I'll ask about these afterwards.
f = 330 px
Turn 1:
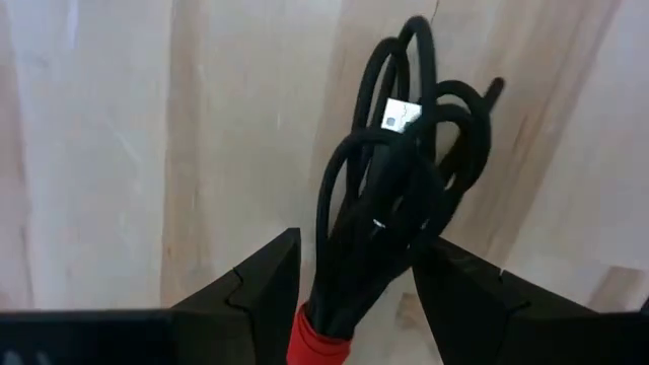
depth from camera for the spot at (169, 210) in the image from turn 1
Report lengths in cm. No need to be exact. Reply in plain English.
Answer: The range from the camera to the spot at (169, 210) in the image from turn 1 is 11 cm.
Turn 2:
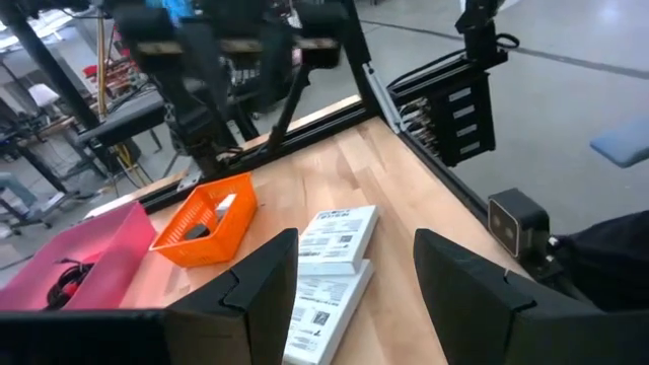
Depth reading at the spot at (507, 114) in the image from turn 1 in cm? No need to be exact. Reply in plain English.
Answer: The range from the camera to the spot at (507, 114) in the image from turn 1 is 10 cm.
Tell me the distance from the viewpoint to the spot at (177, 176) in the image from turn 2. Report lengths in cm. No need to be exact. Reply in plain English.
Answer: The spot at (177, 176) in the image from turn 2 lies at roughly 80 cm from the camera.
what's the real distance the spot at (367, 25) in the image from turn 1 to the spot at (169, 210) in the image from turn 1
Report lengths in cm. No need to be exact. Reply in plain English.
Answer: The distance from the spot at (367, 25) in the image from turn 1 to the spot at (169, 210) in the image from turn 1 is 9 cm.
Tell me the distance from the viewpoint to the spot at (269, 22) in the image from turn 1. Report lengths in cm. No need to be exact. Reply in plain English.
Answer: The spot at (269, 22) in the image from turn 1 lies at roughly 9 cm from the camera.
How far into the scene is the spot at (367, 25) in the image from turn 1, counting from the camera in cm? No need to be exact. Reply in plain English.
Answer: The spot at (367, 25) in the image from turn 1 lies at roughly 9 cm from the camera.
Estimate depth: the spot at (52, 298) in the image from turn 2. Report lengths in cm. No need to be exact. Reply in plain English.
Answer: Looking through the camera, the spot at (52, 298) in the image from turn 2 is about 50 cm away.
